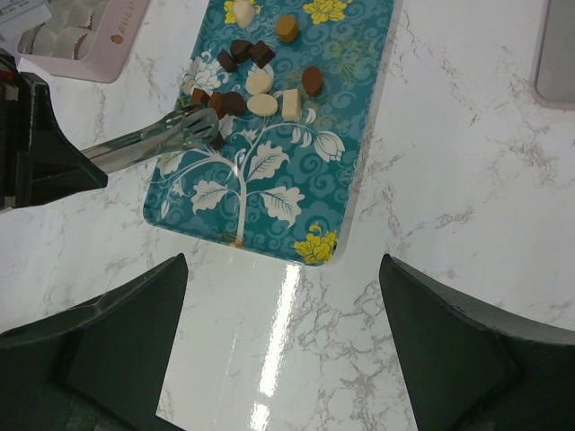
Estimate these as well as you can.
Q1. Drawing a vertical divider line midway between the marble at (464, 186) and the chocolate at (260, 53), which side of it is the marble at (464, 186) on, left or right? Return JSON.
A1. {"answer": "right"}

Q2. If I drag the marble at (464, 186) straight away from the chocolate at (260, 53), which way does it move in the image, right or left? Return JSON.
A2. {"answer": "right"}

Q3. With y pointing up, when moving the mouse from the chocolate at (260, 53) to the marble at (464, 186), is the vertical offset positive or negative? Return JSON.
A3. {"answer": "negative"}

